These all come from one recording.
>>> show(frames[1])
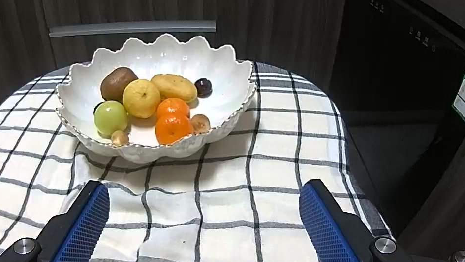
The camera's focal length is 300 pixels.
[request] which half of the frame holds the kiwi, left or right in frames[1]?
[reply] left
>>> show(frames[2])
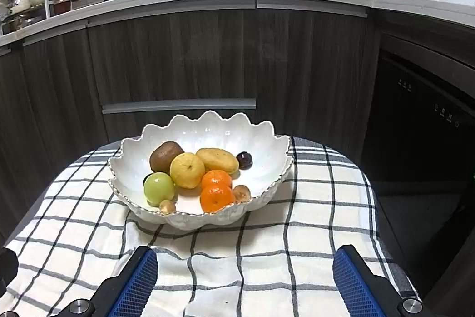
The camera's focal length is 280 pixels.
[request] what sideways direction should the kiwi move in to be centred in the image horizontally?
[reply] right
